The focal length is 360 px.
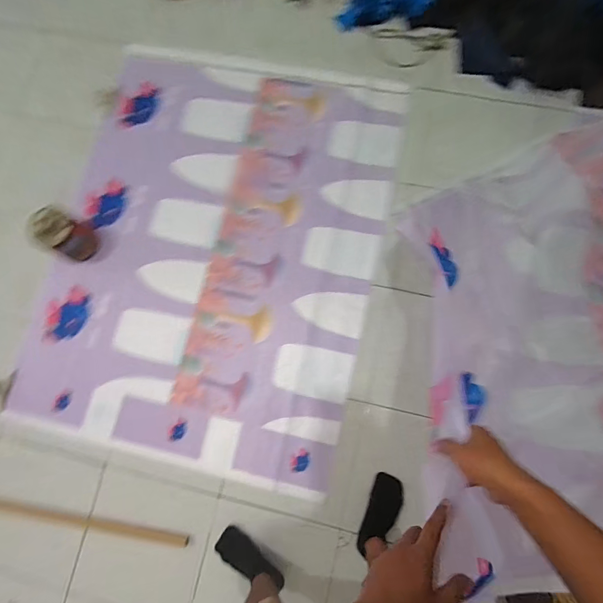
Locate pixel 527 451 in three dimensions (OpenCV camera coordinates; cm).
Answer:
(41.6, 28.0, 64.2)

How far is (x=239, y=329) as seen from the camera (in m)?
1.236

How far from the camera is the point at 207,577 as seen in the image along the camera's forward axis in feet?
3.414

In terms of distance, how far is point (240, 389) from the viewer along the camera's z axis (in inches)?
47.07

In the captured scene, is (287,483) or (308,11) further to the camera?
(308,11)

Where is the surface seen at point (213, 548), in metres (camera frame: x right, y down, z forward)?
(-0.275, 0.776, 1.052)

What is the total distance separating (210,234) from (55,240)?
0.523m

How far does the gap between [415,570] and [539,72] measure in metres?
1.697

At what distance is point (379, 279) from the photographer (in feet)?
4.079

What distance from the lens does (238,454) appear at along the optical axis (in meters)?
1.146

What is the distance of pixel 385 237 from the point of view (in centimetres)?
123.8

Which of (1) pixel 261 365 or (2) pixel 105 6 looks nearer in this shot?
(1) pixel 261 365

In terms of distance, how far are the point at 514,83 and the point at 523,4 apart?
22.4 centimetres

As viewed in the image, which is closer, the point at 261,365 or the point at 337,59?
the point at 261,365

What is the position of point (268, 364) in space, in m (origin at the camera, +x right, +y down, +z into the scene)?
(-0.114, 0.224, 1.215)

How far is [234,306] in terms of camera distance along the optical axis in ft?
4.114

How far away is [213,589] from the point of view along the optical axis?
1.020m

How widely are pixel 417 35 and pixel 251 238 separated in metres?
0.971

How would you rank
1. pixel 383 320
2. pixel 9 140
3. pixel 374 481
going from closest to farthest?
pixel 374 481 → pixel 383 320 → pixel 9 140

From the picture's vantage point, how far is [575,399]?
688mm

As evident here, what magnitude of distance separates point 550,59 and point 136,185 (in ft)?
5.346

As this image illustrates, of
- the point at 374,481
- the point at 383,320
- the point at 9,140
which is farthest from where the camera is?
the point at 9,140

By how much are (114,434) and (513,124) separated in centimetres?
162.8
